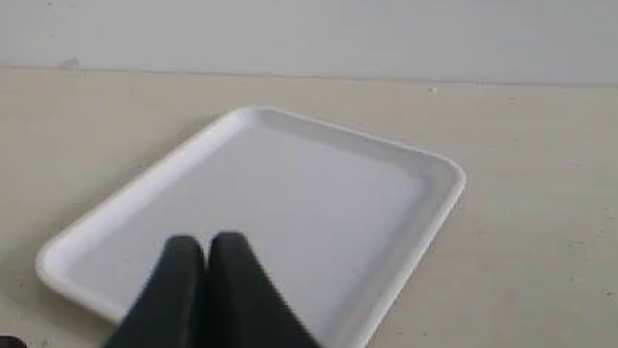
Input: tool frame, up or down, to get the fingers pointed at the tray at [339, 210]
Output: Down.
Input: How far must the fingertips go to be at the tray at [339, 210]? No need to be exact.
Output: About 39 cm.
